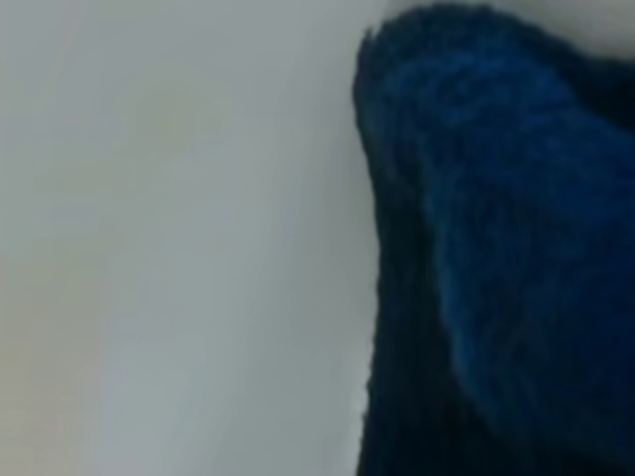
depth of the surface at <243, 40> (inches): 6
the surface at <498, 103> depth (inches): 5
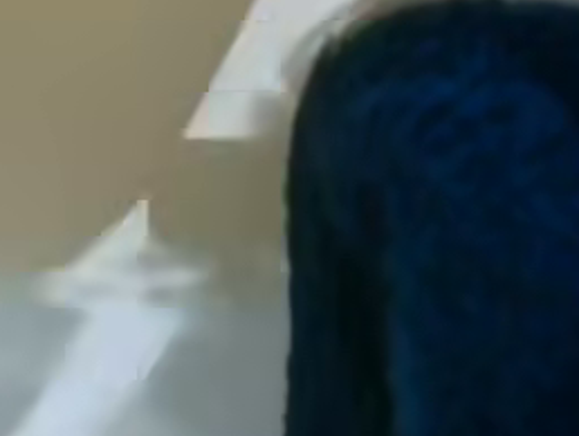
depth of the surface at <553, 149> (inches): 5
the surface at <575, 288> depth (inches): 5
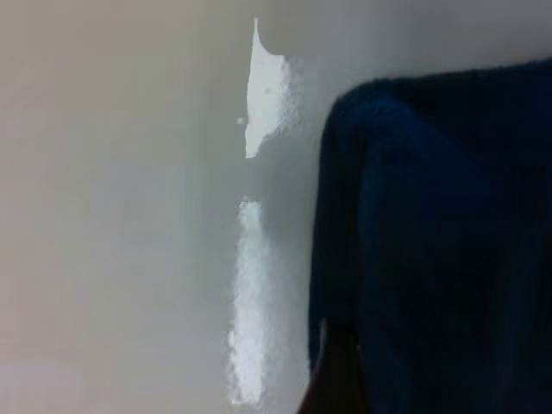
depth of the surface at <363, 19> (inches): 5
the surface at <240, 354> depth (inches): 7
